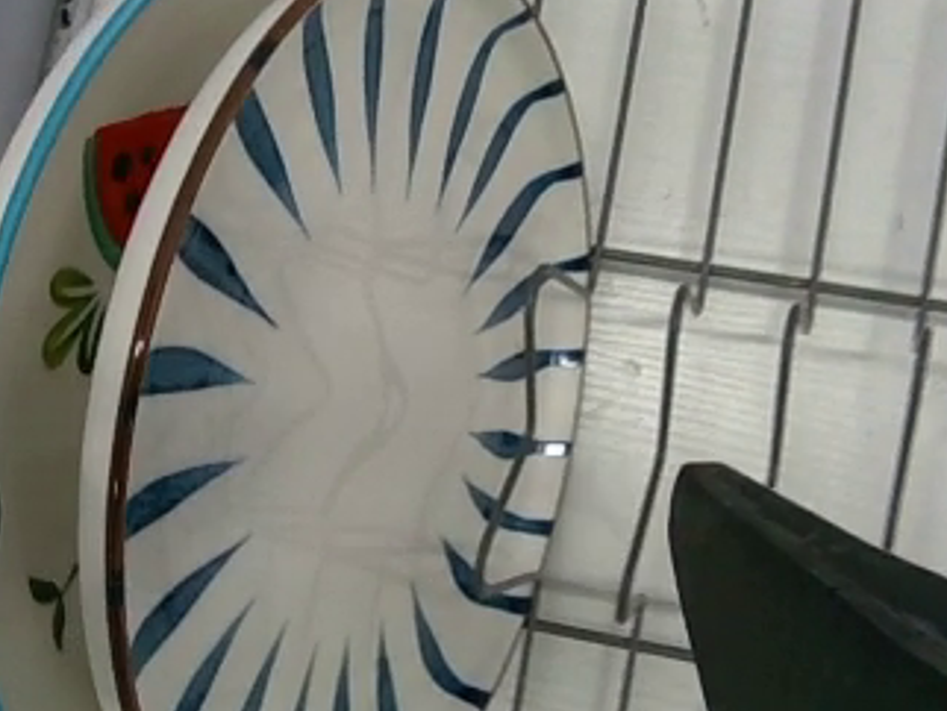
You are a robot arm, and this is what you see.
If the gripper stays put, must the rack at (827, 295) move to the right to align with it?
Answer: Nope.
In the frame, are the jaws right or left of the watermelon plate at (77, 218)?
Answer: right
To reach where the watermelon plate at (77, 218) sits, must the rack at (827, 295) move closer to the camera or farther from the camera?
Answer: closer
